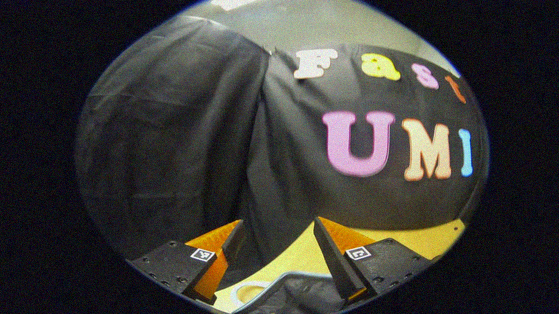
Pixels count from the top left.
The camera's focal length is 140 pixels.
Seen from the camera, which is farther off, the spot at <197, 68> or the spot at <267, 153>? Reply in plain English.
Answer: I'd go with the spot at <267, 153>.
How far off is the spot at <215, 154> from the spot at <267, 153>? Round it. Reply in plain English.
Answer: 28 cm or so.
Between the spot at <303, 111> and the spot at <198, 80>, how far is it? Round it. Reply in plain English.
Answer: roughly 52 cm
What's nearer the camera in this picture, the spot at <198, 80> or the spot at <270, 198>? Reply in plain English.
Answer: I'd say the spot at <198, 80>.
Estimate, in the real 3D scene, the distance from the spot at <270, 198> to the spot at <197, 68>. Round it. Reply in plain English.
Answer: They're about 83 cm apart.
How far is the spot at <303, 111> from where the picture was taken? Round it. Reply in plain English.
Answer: The camera is 64 cm from the spot at <303, 111>.
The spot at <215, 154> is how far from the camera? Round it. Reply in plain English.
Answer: Roughly 57 cm.
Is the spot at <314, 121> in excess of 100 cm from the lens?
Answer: no
